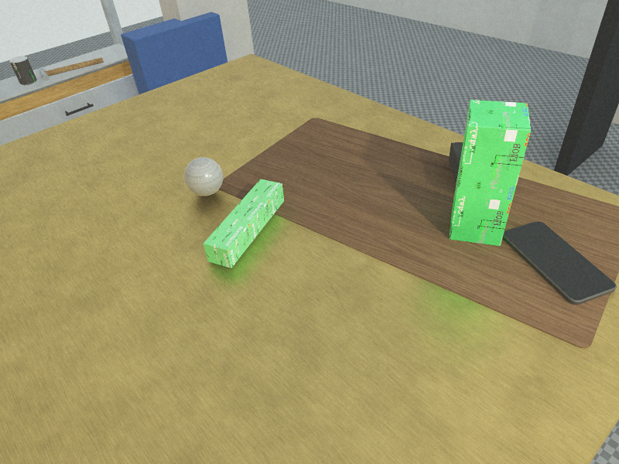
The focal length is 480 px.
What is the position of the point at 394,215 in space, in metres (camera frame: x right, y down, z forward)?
(0.137, -0.027, 0.774)

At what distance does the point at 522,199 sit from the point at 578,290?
0.685ft

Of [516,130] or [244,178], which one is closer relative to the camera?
[516,130]

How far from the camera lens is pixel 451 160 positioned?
862 mm

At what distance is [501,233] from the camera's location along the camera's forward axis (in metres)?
0.690

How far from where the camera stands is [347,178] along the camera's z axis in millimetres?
863

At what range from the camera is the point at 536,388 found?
53.2cm

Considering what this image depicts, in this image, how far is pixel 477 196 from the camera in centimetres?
66.0

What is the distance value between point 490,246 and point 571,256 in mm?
107

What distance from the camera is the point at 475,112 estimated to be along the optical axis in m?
0.624

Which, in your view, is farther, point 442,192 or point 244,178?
point 244,178

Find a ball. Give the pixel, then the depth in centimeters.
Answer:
[203,176], 80.2 centimeters

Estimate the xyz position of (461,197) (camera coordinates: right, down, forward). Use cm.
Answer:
(21.2, -4.8, 66.9)

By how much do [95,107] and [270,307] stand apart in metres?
1.915

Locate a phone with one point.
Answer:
(559, 263)

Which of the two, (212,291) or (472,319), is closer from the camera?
(472,319)

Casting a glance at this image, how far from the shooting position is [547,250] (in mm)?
681

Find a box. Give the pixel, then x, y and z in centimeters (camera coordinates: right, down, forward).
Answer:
(244, 223), at (-9.8, -1.2, 72.2)

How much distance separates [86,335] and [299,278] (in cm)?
29.1

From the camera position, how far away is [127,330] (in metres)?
0.630
